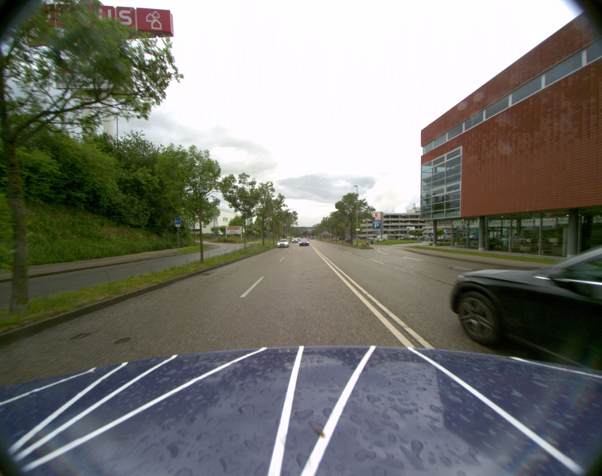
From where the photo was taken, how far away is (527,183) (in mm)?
18439

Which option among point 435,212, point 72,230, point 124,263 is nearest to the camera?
point 124,263

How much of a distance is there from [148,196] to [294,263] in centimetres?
1806

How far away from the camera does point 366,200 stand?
40431 millimetres

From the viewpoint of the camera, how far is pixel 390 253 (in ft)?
75.0

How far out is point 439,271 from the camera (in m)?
10.6

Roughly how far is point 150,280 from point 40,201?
37.1 ft

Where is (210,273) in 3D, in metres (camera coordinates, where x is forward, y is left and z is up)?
(10.85, 4.73, -1.71)

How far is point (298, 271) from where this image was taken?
10.7m

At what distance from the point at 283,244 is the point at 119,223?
2168cm

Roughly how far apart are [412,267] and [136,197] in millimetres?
23004

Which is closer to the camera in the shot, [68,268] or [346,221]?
[68,268]

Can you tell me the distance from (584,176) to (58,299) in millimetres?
28529

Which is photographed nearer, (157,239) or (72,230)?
(72,230)

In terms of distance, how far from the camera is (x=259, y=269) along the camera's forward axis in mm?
11808

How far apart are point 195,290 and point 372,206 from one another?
37.2m

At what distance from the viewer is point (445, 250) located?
26145 mm

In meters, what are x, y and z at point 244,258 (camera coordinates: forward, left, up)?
(17.66, 4.84, -1.52)

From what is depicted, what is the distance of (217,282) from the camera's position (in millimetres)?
8476

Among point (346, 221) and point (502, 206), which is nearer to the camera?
point (502, 206)

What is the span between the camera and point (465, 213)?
2464 cm

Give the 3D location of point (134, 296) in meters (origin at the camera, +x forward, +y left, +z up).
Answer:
(6.27, 4.98, -1.66)

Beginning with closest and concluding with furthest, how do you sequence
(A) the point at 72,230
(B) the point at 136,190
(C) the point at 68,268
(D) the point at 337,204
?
1. (C) the point at 68,268
2. (A) the point at 72,230
3. (B) the point at 136,190
4. (D) the point at 337,204
